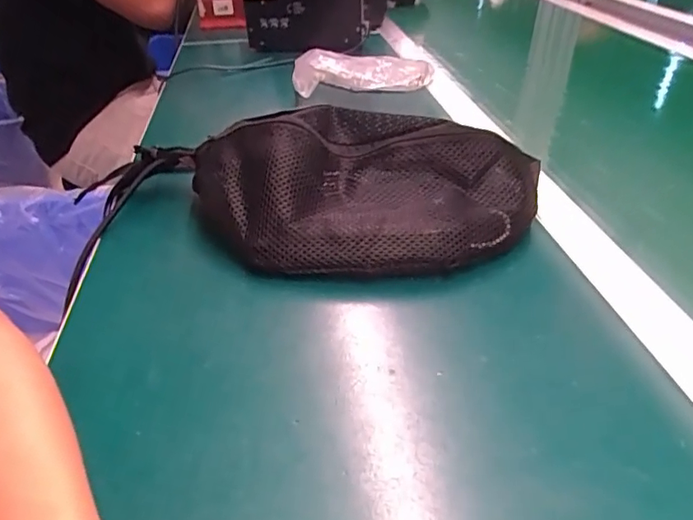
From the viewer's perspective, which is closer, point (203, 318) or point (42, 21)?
point (203, 318)

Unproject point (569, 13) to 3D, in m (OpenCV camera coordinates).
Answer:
(0.523, -0.577, 1.206)

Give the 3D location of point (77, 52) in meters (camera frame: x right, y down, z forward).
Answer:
(-0.470, -0.363, 0.901)

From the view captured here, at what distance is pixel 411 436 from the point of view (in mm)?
261

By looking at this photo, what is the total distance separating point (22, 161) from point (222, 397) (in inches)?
70.11

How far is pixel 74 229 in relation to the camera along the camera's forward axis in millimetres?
805

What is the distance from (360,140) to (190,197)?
16.8 cm

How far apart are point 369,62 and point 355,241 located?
34.4 centimetres

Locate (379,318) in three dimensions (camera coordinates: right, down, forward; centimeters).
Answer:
(2.1, 3.7, 32.7)

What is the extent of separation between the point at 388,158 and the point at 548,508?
0.852 feet

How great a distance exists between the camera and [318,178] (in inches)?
15.19

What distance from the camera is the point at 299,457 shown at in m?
0.251

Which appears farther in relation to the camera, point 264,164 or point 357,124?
point 357,124

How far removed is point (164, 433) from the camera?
26.2 cm

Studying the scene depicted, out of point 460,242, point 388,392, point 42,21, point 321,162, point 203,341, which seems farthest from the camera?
point 42,21

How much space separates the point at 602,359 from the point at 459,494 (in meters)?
0.121

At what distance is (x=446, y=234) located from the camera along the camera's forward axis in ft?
1.168

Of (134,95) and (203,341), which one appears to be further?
(134,95)

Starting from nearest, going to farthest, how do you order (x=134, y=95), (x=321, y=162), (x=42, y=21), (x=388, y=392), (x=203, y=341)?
(x=388, y=392) < (x=203, y=341) < (x=321, y=162) < (x=42, y=21) < (x=134, y=95)

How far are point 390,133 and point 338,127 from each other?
0.148 feet

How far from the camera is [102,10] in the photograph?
0.862 metres

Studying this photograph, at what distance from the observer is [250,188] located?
371 mm

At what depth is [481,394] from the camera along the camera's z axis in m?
0.282
